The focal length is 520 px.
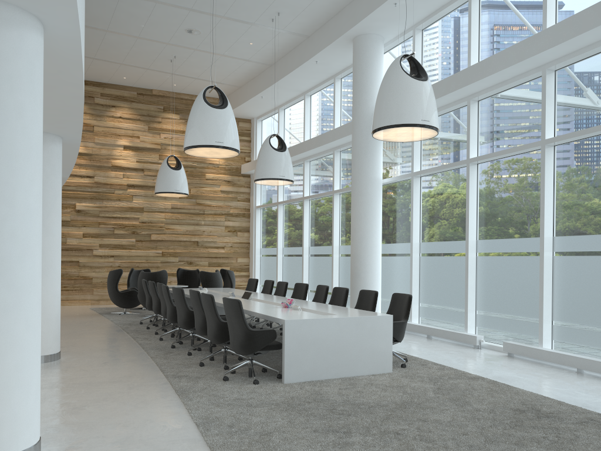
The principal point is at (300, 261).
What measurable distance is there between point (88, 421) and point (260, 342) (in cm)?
204

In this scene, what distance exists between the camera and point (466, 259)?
902 centimetres

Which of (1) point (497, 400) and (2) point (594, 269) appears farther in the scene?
(2) point (594, 269)

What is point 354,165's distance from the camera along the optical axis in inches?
434

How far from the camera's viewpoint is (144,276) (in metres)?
12.2

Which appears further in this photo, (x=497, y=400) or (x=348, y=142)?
(x=348, y=142)

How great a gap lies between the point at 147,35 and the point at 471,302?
31.3 feet

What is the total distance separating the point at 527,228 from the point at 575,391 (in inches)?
119

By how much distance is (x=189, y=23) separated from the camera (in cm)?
1170

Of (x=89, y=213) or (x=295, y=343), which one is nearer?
(x=295, y=343)

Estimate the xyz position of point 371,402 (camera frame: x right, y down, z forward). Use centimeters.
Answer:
(70, 140, 517)

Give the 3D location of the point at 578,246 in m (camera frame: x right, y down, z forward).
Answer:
(3.83, -0.20, 7.17)

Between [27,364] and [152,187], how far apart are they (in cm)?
1335

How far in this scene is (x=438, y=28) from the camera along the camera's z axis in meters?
10.00

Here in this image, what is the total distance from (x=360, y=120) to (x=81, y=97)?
662 cm

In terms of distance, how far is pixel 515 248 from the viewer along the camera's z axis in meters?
8.23

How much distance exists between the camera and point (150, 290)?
1034cm

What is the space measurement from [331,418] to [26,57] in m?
3.68

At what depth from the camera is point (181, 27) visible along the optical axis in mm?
11876

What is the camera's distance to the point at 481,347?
28.4 ft

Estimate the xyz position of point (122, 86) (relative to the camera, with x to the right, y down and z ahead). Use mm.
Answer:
(-5442, -5360, 15901)

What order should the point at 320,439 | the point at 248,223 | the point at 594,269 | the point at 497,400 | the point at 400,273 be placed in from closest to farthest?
the point at 320,439
the point at 497,400
the point at 594,269
the point at 400,273
the point at 248,223

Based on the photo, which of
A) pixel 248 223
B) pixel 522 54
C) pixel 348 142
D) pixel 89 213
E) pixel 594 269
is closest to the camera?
pixel 594 269
